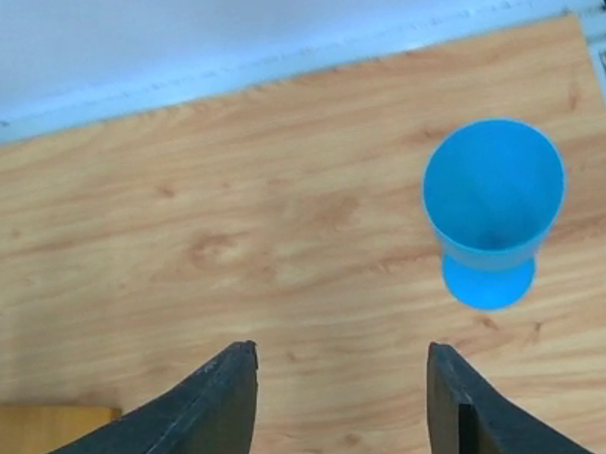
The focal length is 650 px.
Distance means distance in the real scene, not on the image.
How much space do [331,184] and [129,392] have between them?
0.246m

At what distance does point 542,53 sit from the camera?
1.880 ft

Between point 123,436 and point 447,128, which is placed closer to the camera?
point 123,436

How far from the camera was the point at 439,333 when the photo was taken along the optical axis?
0.511 metres

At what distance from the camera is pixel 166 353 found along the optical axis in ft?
1.835

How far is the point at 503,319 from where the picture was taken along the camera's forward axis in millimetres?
503

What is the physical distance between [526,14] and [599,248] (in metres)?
0.239

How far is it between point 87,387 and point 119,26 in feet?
1.021

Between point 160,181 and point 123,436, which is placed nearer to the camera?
point 123,436

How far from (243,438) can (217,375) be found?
1.7 cm

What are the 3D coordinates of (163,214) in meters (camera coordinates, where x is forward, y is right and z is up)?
(0.605, -0.124, 0.010)

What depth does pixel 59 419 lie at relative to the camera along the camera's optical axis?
21.22 inches

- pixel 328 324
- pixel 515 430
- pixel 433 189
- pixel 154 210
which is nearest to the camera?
pixel 515 430

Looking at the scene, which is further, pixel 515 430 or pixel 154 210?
pixel 154 210

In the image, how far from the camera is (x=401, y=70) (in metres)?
0.600

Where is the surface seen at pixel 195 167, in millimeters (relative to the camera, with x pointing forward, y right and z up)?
(614, -96, 53)

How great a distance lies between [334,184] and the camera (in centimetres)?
57.7

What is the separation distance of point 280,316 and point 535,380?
0.212 metres

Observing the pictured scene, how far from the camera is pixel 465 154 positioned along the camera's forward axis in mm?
410

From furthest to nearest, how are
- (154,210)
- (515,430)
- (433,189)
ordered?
(154,210) > (433,189) > (515,430)

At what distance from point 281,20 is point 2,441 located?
0.431 metres

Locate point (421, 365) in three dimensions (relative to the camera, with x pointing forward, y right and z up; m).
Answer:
(0.506, 0.094, -0.110)

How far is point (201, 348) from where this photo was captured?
1.816ft
